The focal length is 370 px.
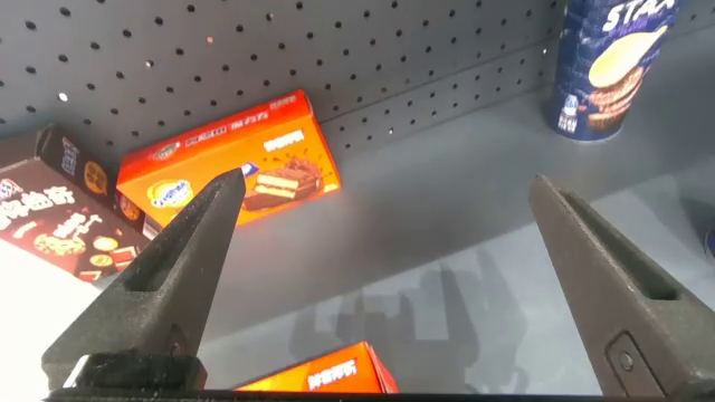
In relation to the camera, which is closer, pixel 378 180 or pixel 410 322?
pixel 410 322

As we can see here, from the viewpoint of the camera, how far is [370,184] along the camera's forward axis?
0.382 metres

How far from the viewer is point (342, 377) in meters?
0.174

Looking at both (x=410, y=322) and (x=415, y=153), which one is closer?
(x=410, y=322)

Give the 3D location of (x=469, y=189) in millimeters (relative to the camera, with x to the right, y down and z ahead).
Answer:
(106, -14, 353)

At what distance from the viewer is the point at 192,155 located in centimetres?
30.5

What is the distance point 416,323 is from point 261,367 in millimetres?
127

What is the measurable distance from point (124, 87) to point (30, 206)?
0.120m

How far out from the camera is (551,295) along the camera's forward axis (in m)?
0.281

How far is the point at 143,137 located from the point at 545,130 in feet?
1.271

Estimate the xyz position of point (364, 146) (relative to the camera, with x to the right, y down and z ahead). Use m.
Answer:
(0.007, -0.062, 0.406)

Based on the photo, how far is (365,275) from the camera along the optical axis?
0.322 metres

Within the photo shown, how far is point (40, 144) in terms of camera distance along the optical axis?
0.889 ft

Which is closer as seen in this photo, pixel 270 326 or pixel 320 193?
pixel 270 326

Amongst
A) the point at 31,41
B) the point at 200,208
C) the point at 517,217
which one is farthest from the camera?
the point at 517,217

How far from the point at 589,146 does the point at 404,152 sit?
179 millimetres

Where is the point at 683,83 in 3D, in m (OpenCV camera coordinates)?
(0.344, -0.127, 0.388)

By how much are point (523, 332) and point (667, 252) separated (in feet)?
0.433

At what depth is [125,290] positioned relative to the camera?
0.074 m

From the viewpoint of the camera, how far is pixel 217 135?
1.025 feet

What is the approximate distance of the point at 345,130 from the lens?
0.384 meters

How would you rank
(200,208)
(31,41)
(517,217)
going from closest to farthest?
(200,208)
(31,41)
(517,217)
